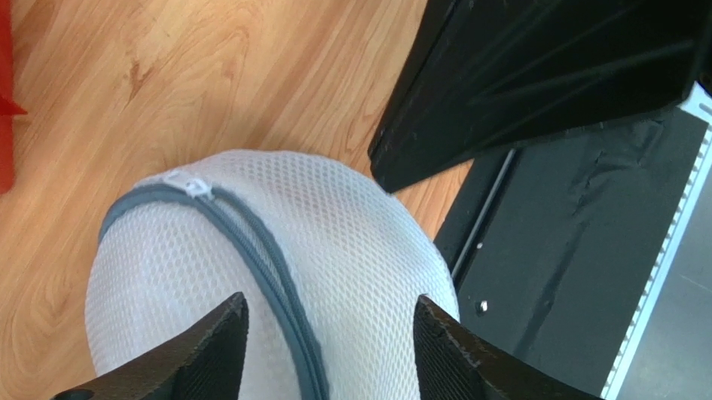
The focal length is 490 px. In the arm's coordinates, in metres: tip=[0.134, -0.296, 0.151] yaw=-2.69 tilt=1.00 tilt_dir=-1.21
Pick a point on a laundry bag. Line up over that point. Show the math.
Laundry bag: at (263, 224)
Spot straight below the gripper: (325, 306)
Offset right in the picture ≈ -0.021 m
Offset up in the picture ≈ 0.028 m
Picture right, in the arm's axes = (cos(yaw), sin(yaw)) = (cos(-2.69), sin(-2.69)) = (-0.900, -0.436)
Picture up, in the arm's axes = (-sin(yaw), cos(yaw)) = (0.436, -0.900)
Move = offset right × picture right + offset up × picture up = -0.021 × (-0.900, -0.436) + 0.028 × (0.436, -0.900) = (0.031, -0.016) m
Target = tip + move = (0.134, -0.296) + (0.031, -0.016) = (0.165, -0.312) m
Length of the move = √(0.031² + (-0.016)²) = 0.035 m
Lined up already (within 0.02 m)? 0.035 ≥ 0.02, so no
